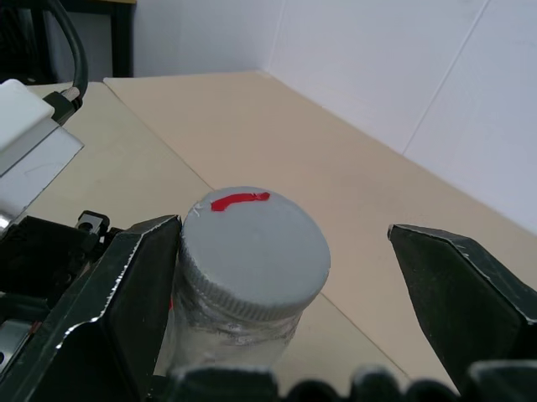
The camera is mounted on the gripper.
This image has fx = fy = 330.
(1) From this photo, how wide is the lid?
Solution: 4.2 centimetres
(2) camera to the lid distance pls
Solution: 8.4 centimetres
